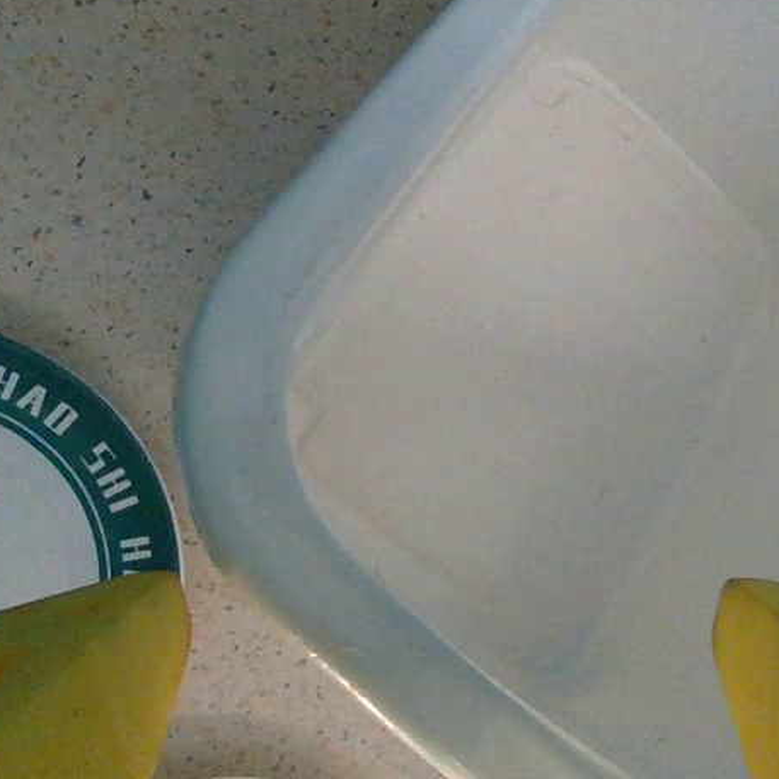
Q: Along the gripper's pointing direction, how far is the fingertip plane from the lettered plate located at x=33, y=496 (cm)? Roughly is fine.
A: about 11 cm
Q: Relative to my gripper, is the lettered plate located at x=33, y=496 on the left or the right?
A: left
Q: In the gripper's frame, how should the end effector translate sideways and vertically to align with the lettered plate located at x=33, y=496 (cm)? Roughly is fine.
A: left 14 cm / down 7 cm
